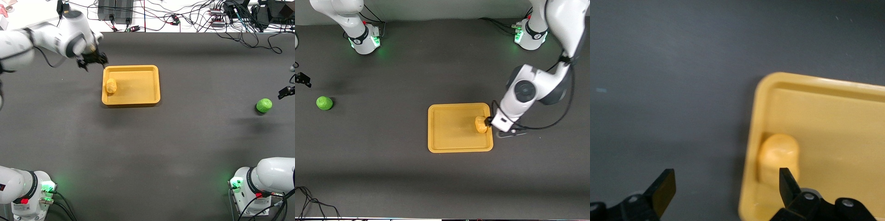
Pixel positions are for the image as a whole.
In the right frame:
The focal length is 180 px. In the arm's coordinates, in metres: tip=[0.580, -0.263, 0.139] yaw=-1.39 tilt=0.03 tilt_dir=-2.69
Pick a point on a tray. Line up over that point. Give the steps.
Tray: at (839, 124)
Where the gripper would land: (732, 138)
Error right in the image ≈ 0.184 m
Error up in the image ≈ 0.021 m
Image right, in the arm's axes = (cos(yaw), sin(yaw)) = (cos(-1.39), sin(-1.39)) = (0.180, -0.984)
Image up, in the arm's axes = (-sin(yaw), cos(yaw)) = (0.984, 0.180)
Move = error right · image right + error up · image up = 0.184 · (0.180, -0.984) + 0.021 · (0.984, 0.180) = (0.054, -0.177) m
Target = tip + move = (0.580, -0.263) + (0.054, -0.177) = (0.634, -0.440) m
Length of the move = √(0.054² + (-0.177)²) = 0.185 m
Lined up to begin with (within 0.02 m)? 0.185 ≥ 0.02, so no
